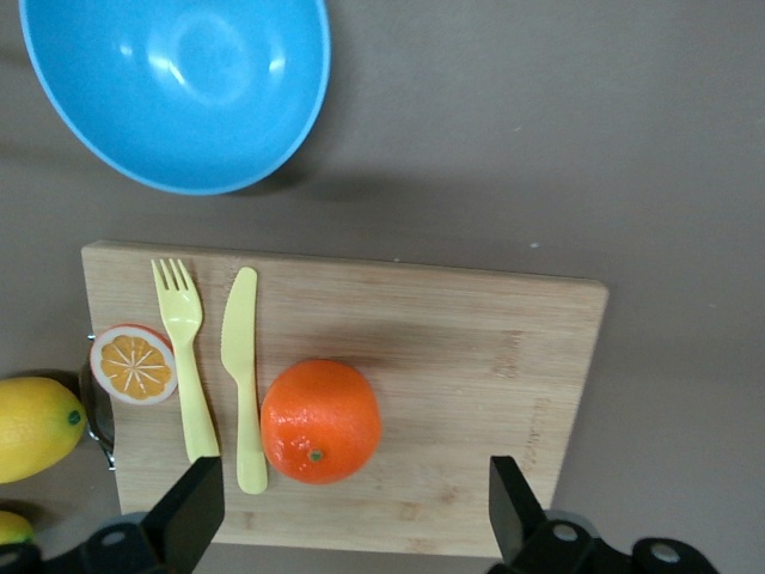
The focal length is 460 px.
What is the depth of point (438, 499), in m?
0.353
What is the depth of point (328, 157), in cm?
27.7
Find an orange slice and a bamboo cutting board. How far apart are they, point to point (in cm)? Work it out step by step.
Orange slice: pixel (132, 358), depth ~ 30.2 cm
Bamboo cutting board: pixel (473, 358), depth ~ 31.1 cm
Gap in the image plane ~ 22.6 cm
Depth gap = 31.1 - 30.2 = 0.9 cm
Total distance = sqrt(gap in the image plane**2 + depth gap**2) = sqrt(22.6**2 + 0.9**2) = 22.6 cm
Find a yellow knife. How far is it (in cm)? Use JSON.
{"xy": [237, 337], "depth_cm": 30.0}
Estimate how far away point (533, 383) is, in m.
0.318
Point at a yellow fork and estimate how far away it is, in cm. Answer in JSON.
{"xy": [176, 292], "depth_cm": 28.6}
